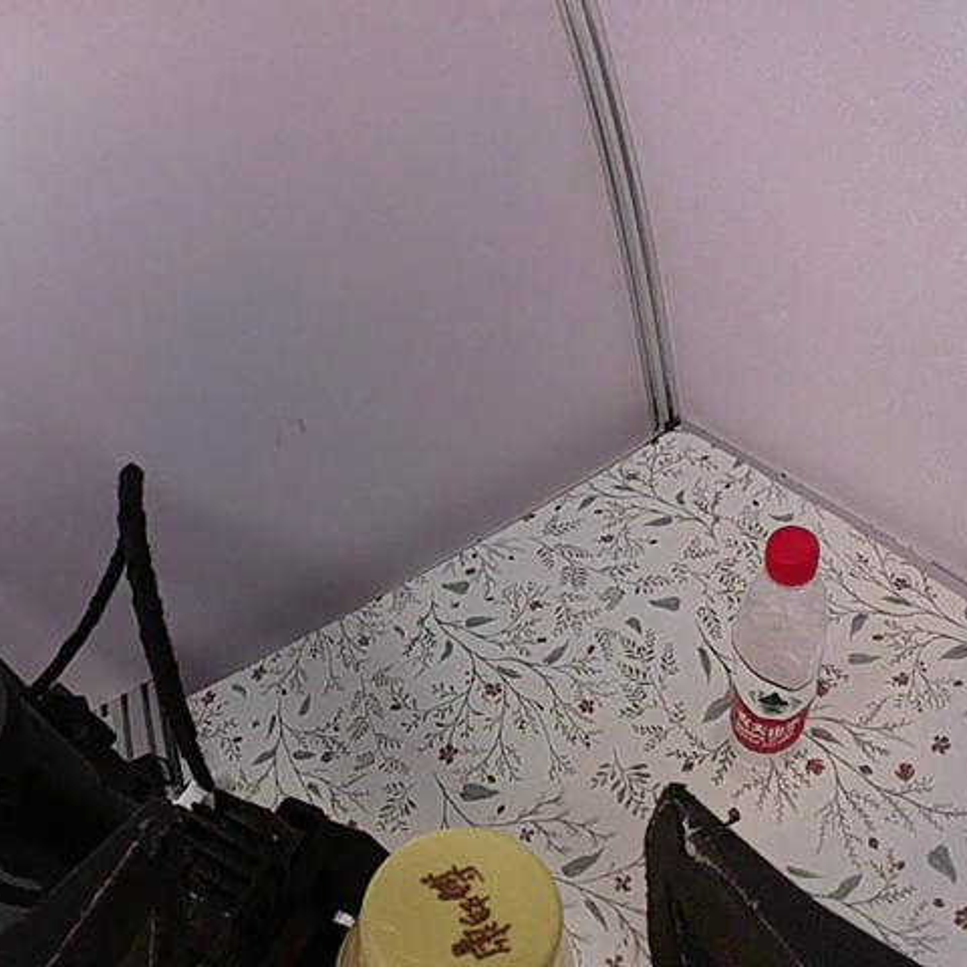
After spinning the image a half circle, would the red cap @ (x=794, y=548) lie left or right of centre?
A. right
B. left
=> B.
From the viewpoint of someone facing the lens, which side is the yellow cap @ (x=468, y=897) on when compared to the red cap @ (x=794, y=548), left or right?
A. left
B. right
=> B.
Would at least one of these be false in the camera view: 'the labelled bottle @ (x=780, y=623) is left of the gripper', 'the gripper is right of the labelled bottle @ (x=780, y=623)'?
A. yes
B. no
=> A.
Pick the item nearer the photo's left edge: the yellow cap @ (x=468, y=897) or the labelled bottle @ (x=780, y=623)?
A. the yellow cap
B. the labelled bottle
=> A.
